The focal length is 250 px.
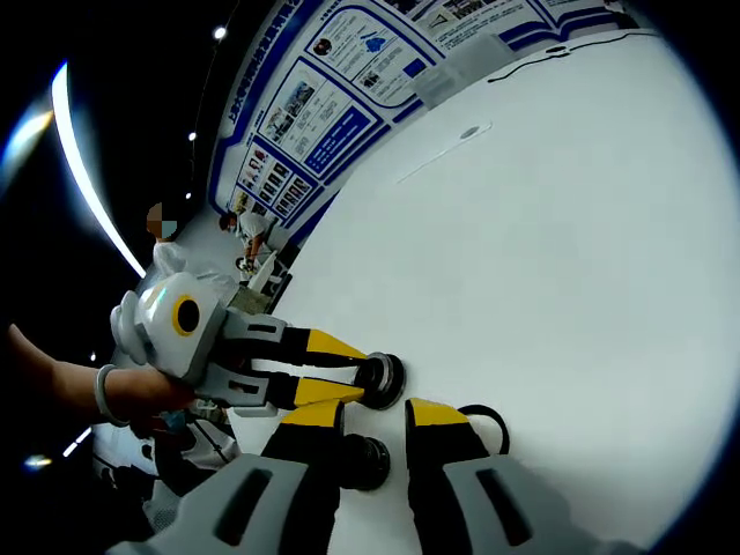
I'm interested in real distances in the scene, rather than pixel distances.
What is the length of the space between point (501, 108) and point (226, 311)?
20.40 inches

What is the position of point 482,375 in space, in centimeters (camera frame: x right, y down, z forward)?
(6.2, 5.1, 12.5)

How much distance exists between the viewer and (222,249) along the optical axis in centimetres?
386.3

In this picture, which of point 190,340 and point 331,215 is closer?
point 190,340

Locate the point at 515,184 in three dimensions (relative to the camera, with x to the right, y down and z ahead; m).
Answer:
(0.134, -0.097, 0.192)

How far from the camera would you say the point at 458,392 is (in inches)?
5.10

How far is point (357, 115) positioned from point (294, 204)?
1.691m

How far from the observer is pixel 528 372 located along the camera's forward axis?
0.339 ft

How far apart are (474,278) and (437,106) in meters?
0.909

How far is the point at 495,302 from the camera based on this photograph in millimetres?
146

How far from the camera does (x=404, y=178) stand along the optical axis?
45.4 centimetres

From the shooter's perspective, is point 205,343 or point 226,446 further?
point 226,446

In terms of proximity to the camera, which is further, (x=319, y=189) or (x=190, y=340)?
(x=319, y=189)

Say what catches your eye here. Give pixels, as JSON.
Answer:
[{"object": "black rubber ring", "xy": [496, 420]}]

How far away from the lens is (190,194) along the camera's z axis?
3.053 meters

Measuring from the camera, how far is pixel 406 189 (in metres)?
0.405

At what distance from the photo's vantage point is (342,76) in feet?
5.040

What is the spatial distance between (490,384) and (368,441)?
85 mm
